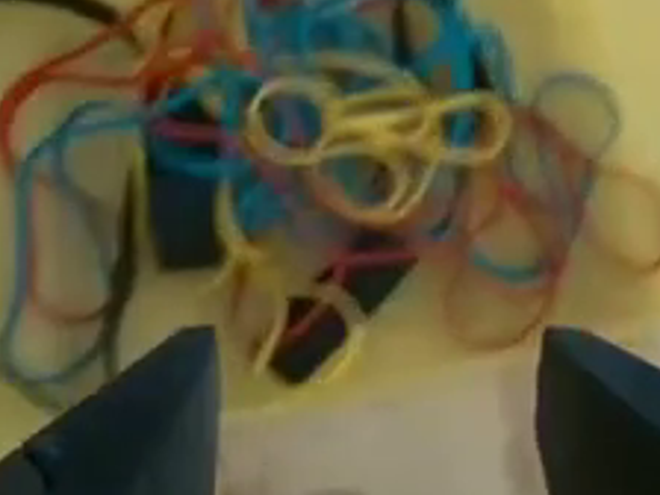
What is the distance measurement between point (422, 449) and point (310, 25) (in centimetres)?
13.6

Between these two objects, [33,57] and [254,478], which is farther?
[33,57]

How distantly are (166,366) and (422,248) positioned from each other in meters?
0.208

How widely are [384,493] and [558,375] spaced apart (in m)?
0.199

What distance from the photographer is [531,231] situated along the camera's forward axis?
309 millimetres

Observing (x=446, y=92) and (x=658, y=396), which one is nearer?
(x=658, y=396)

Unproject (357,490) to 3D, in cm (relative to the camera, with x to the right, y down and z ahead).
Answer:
(0.8, 7.3, 29.0)

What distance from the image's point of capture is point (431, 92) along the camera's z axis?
0.973ft

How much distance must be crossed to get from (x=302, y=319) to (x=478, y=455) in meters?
0.070

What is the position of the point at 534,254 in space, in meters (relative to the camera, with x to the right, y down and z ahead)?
(0.065, 0.002, 0.308)

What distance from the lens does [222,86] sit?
0.927 ft

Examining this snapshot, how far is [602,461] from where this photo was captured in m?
0.090

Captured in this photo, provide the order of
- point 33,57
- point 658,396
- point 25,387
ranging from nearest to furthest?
point 658,396 < point 25,387 < point 33,57

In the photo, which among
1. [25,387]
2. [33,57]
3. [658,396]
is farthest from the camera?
[33,57]

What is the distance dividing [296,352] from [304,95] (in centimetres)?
7.6

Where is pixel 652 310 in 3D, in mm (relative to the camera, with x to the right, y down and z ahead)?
(103, 20, 310)

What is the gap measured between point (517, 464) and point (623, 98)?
0.418 feet

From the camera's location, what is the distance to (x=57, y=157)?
0.988ft

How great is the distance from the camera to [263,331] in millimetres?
293

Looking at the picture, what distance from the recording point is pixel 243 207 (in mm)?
281

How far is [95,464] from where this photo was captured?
0.072 metres

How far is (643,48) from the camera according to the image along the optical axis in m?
0.331
